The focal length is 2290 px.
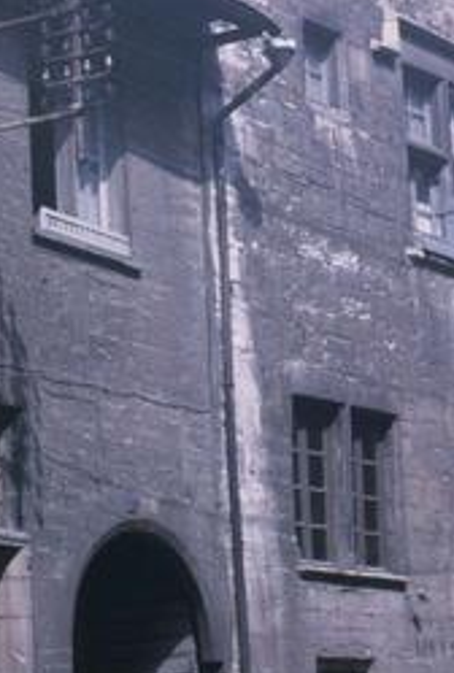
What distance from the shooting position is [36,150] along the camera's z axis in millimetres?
19859

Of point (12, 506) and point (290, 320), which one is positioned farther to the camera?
point (290, 320)

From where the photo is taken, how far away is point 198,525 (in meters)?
21.0

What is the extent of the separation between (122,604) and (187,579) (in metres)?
0.87

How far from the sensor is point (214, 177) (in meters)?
21.8

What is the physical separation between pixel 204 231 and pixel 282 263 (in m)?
1.29

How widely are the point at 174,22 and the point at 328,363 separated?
154 inches

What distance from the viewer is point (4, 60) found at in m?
19.3

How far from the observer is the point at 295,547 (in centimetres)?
2211

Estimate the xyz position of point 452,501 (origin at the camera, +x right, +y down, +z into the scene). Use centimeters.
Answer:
(245, 179, 2486)

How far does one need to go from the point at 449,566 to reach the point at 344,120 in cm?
491

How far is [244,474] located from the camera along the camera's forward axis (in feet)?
70.8

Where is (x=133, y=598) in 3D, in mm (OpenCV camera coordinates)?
(-865, 2433, 21332)

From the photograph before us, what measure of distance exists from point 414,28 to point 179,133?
4641 mm

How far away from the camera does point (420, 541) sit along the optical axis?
2410cm

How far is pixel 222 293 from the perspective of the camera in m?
21.6

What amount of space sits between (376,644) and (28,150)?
22.4 ft

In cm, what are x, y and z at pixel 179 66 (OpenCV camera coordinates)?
(-45, -256, 2167)

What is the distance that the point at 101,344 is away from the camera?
1996 cm
